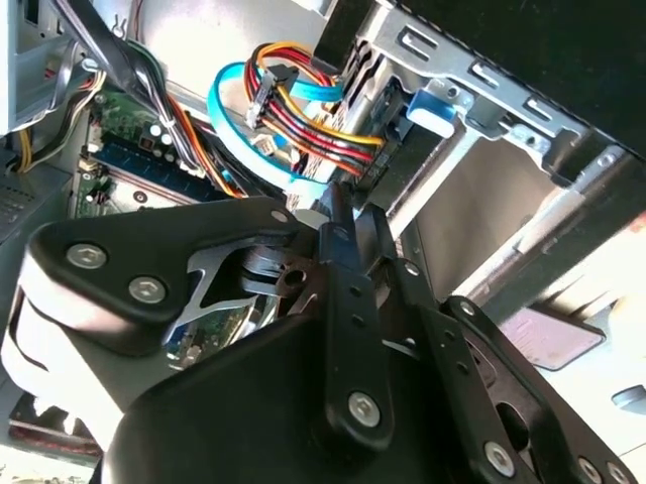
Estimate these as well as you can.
<question>For this image, determine the depth of the surface at (289, 44).</question>
<answer>Approx. 6.5 inches.</answer>
<question>Need depth of the surface at (548, 344) from the camera.</question>
<answer>Approx. 17.6 inches.</answer>
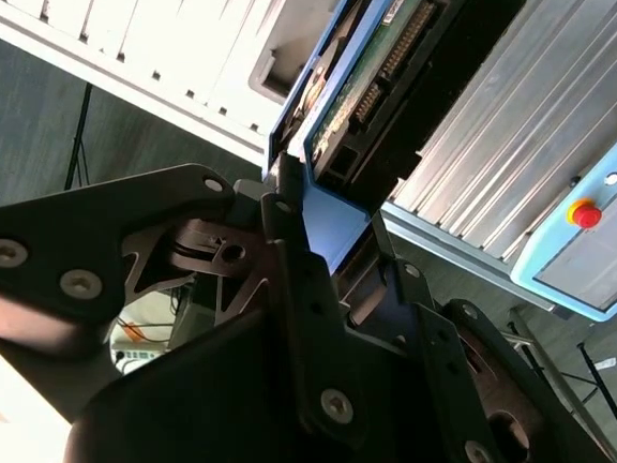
<question>For this image, determine the depth of the surface at (578, 53).</question>
<answer>Approx. 18.7 inches.</answer>
<question>Need depth of the surface at (129, 129) from the camera.</question>
<answer>Approx. 48.5 inches.</answer>
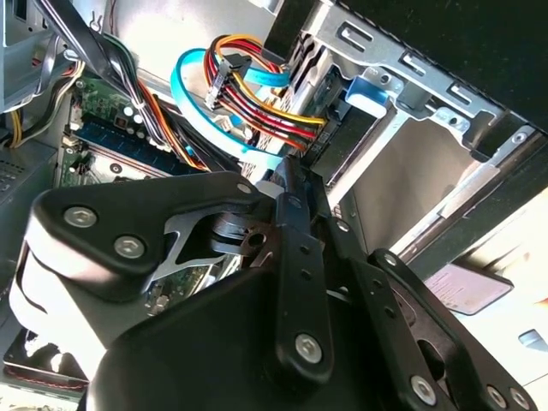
<question>For this image, determine the depth of the surface at (98, 137).</question>
<answer>Approx. 11.3 inches.</answer>
<question>Need depth of the surface at (134, 114) from the camera.</question>
<answer>Approx. 11.5 inches.</answer>
